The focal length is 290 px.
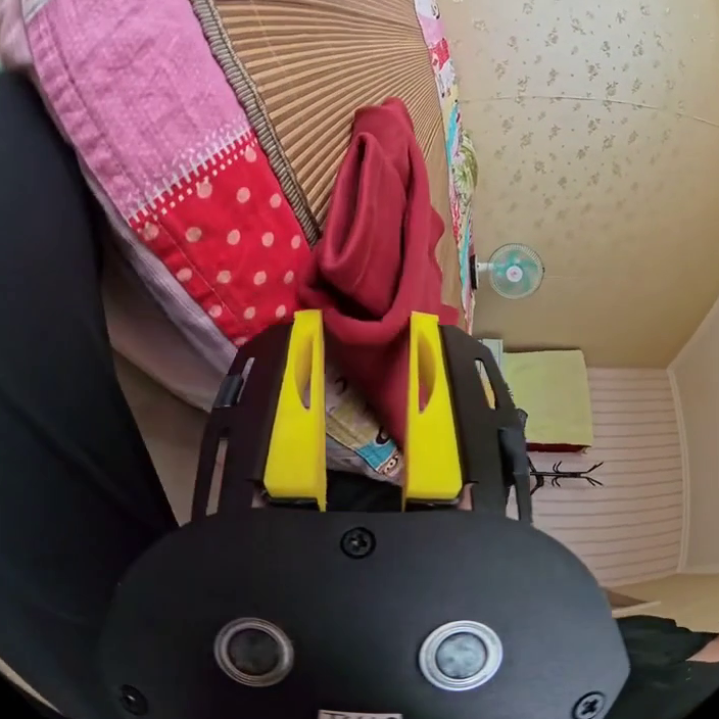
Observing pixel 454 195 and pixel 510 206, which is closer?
pixel 454 195

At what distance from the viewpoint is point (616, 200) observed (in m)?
1.333

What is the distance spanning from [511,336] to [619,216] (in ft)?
5.526

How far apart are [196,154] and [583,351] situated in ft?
12.054

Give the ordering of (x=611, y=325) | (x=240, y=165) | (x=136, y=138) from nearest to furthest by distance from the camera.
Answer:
(x=136, y=138)
(x=240, y=165)
(x=611, y=325)

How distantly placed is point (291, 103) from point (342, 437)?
13.97 inches

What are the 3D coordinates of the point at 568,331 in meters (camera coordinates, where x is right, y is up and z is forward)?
(2.180, 0.227, 2.542)

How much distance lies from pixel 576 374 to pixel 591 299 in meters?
0.867

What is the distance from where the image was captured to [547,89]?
95.9cm

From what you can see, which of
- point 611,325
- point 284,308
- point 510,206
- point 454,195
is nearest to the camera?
point 284,308

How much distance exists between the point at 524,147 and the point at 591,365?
274.7 cm

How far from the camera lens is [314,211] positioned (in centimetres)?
19.6

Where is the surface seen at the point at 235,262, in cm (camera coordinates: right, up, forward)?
(-7.5, 5.6, 15.9)

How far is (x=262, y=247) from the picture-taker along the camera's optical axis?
6.54 inches

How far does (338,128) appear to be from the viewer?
211 millimetres

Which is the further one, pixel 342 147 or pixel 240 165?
pixel 342 147

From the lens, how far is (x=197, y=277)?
14.9 centimetres

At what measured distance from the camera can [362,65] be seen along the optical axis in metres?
0.235

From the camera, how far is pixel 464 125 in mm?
1337

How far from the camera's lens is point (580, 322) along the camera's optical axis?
2388 millimetres

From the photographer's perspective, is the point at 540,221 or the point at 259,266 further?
the point at 540,221

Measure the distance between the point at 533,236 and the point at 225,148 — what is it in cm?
238.2

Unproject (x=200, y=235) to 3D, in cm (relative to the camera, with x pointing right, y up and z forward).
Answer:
(-8.8, 6.5, 13.4)
